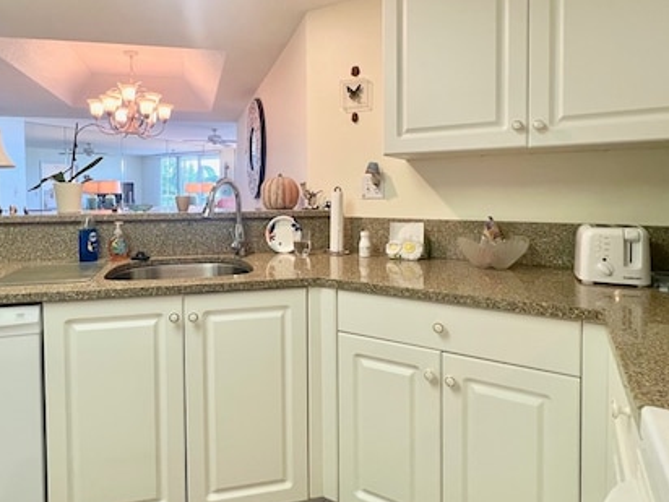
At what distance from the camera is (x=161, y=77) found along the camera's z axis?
438 cm

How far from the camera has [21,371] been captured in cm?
125

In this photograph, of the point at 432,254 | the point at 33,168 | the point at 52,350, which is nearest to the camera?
the point at 52,350

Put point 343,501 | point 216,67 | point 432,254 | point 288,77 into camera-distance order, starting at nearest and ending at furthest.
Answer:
point 343,501 < point 432,254 < point 288,77 < point 216,67

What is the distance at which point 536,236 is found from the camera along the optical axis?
1.81m

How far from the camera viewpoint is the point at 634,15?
4.37ft

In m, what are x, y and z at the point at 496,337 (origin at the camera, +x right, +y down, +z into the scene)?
(0.44, 0.23, 1.31)

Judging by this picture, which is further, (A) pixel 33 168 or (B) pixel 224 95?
(A) pixel 33 168

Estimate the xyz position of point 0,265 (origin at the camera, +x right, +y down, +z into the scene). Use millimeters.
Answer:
(-1361, 58, 1660)

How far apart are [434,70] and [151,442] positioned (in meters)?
1.60

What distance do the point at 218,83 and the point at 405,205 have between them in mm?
2534

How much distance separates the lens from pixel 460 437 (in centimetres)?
139

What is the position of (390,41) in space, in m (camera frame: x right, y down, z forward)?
(0.21, -0.81, 1.64)

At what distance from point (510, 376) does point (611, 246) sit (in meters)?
0.55

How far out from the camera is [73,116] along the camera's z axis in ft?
15.9

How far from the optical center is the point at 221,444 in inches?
59.2

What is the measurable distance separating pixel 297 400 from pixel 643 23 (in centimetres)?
158

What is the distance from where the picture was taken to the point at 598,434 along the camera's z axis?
1218 millimetres

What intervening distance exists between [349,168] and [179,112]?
4129 millimetres

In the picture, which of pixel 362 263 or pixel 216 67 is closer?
pixel 362 263

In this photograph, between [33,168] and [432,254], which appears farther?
[33,168]

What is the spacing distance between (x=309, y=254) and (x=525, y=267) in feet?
2.91

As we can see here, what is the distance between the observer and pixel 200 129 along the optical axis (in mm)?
6810
